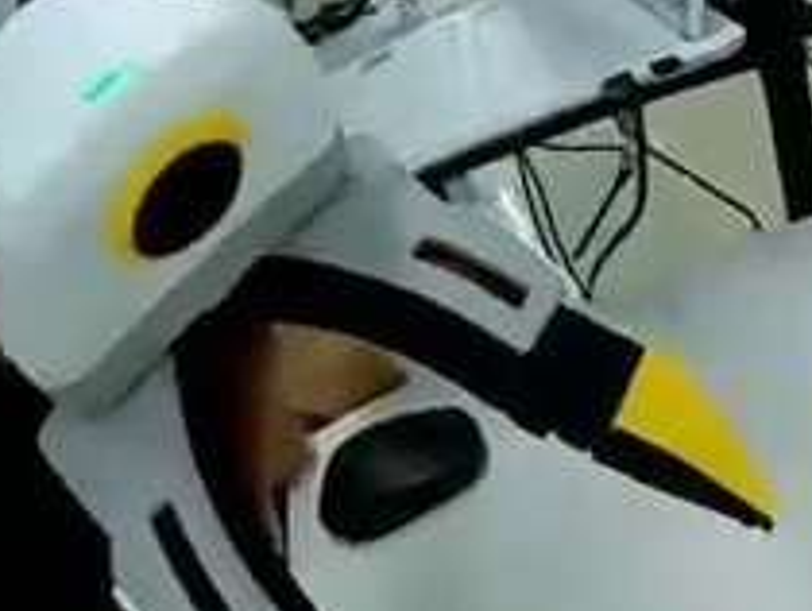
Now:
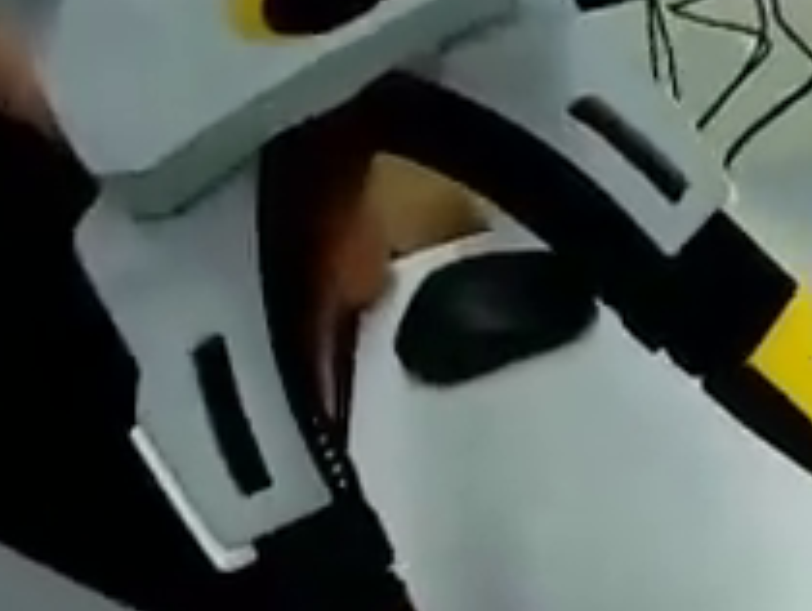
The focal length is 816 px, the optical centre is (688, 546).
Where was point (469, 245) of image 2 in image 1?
[378, 411]
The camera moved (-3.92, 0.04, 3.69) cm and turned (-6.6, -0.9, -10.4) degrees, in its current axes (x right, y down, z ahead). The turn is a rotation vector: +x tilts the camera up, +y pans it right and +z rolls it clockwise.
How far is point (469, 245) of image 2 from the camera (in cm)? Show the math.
In image 1: (378, 411)
Lens distortion: too large to triangulate
Depth by eye ≈ 43.0 cm
